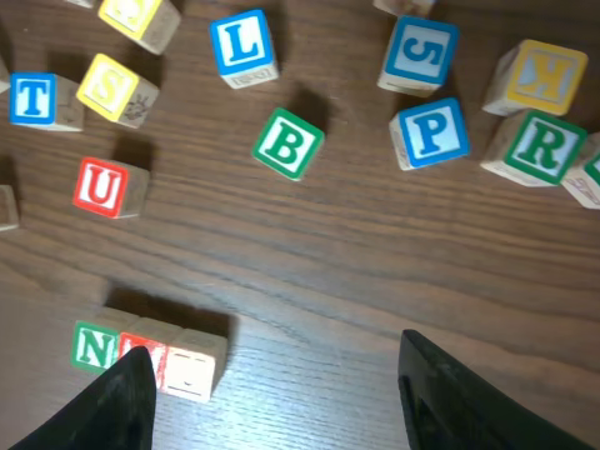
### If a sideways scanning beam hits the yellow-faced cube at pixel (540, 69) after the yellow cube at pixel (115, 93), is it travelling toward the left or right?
right

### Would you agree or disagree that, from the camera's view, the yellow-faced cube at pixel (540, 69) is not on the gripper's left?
agree

